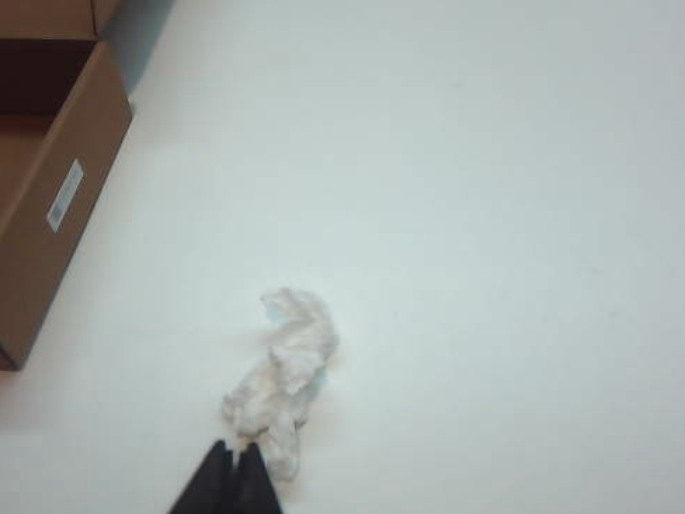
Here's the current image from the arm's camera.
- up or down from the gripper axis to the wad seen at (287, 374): Down.
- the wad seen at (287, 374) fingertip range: 0.210 m.
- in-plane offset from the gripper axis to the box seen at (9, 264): Left by 0.130 m; down by 0.093 m.
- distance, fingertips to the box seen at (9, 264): 0.240 m.
